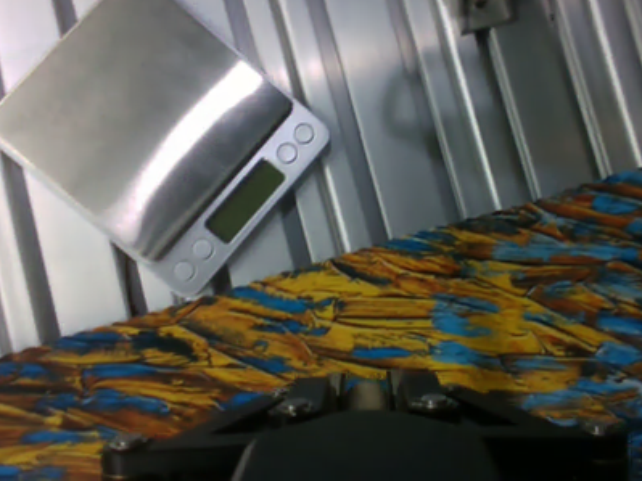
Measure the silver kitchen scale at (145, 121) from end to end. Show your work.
Real size: about 12.1 cm
Edge pixels: (55, 47), (261, 217)
Apparent size = sqrt((261 - 55)^2 + (217 - 47)^2) = 267 px
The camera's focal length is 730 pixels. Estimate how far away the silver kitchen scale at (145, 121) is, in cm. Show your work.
Distance = focal length * real size / apparent size = 730 * 12.1 / 267 = 33.1 cm
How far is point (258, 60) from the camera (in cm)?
36.0
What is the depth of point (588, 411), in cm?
35.8
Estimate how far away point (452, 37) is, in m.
0.373
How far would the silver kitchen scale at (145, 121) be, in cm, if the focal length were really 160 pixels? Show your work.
Distance = focal length * real size / apparent size = 160 * 12.1 / 267 = 7.3 cm
